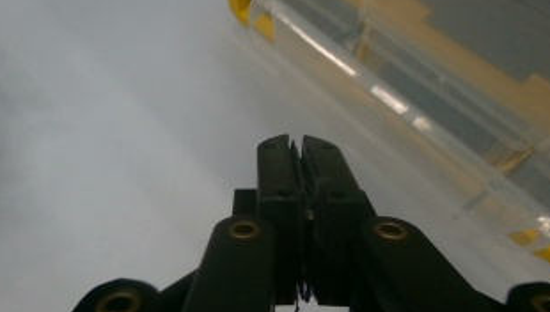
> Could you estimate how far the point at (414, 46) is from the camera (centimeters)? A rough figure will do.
22 cm
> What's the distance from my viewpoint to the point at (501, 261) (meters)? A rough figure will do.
0.29 m
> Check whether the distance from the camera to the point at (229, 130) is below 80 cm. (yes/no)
Yes
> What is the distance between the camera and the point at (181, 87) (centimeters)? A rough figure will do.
35 cm
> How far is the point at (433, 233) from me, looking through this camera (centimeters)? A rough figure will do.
30 cm
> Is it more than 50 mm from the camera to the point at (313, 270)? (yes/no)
Yes
